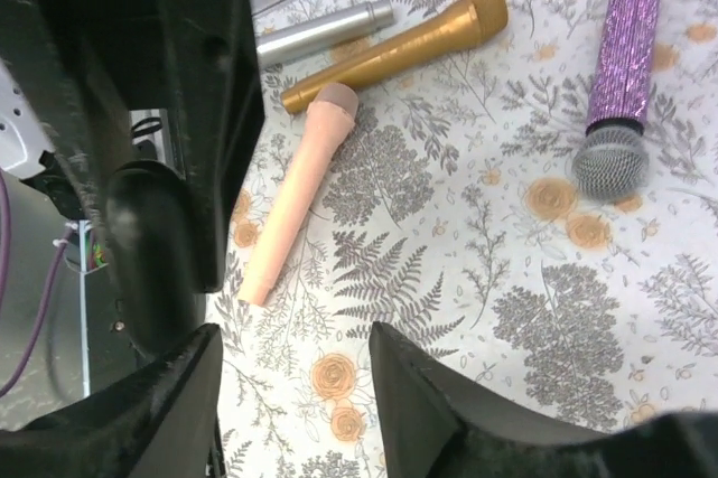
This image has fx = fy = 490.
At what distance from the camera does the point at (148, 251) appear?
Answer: 14.5cm
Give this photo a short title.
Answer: Microphones on a Floral Tablecloth
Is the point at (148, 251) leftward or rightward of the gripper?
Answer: left
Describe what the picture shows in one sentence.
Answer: Black gripper parts frame a white surface with a grey and orange plant print, on which lie a peach, a gold and a sparkly purple microphone, along with a silver cylindrical object.
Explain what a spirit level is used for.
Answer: A spirit level is used to check whether a surface is perfectly horizontal or vertical.
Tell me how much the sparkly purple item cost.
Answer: I can't tell its price from a photo.
